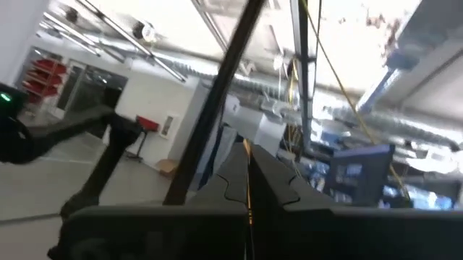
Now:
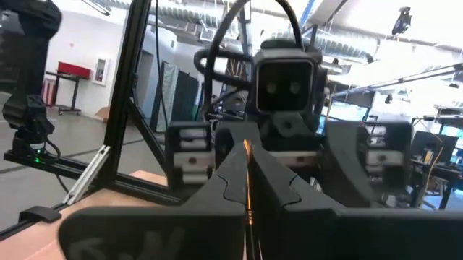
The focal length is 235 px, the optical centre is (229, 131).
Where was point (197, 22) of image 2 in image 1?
[260, 93]
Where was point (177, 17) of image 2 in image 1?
[242, 87]
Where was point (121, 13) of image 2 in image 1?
[195, 80]
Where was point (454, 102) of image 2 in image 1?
out of view
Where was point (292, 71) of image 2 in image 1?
moved
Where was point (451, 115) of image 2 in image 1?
out of view
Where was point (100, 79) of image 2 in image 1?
[165, 133]
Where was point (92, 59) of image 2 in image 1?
[162, 115]
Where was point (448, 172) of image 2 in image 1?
out of view
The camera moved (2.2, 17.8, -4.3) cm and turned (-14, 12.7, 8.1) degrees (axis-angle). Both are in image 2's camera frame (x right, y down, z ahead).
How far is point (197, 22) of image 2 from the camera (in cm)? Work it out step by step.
Match in image 1: (260, 93)
Lens distortion: small
Corrected for the turn = (260, 93) rotated by (14, -12.7, -8.1) degrees = (198, 30)
Parallax in y = 30 − 22 = 8 px, too small to triangulate
Depth by eye ≈ 459.7 cm
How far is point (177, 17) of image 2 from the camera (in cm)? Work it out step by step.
Match in image 1: (242, 87)
Lens distortion: small
Corrected for the turn = (242, 87) rotated by (14, -12.7, -8.1) degrees = (177, 24)
Parallax in y = 24 − 17 = 7 px, too small to triangulate
Depth by eye ≈ 466.7 cm
